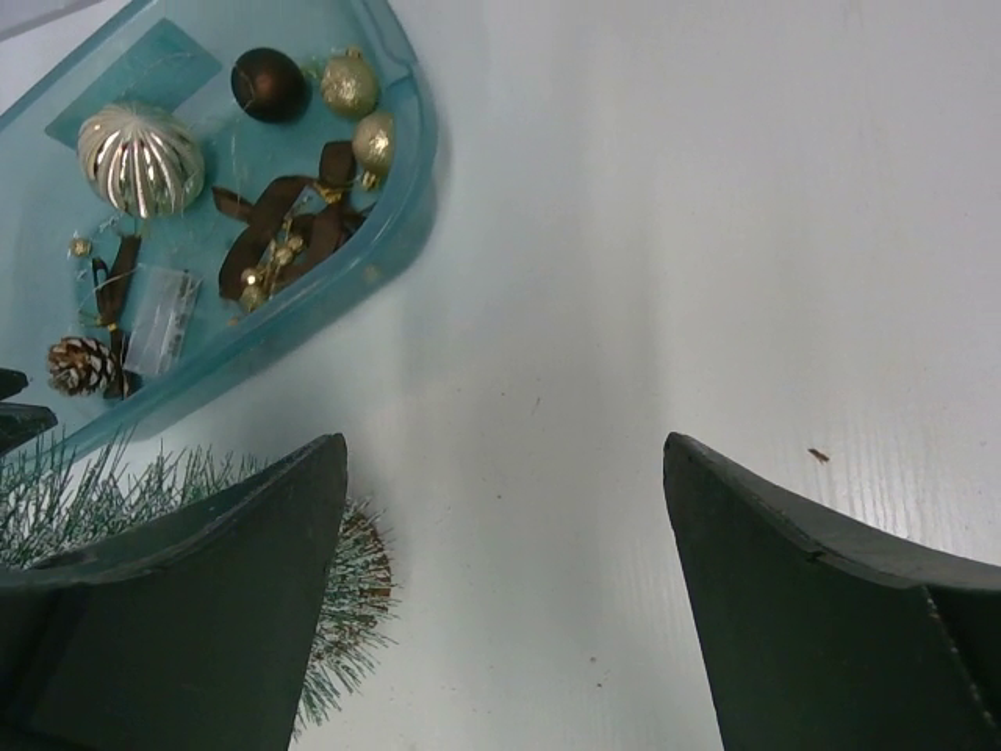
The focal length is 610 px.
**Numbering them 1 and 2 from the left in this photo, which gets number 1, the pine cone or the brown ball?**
the pine cone

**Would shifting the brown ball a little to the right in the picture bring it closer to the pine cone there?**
no

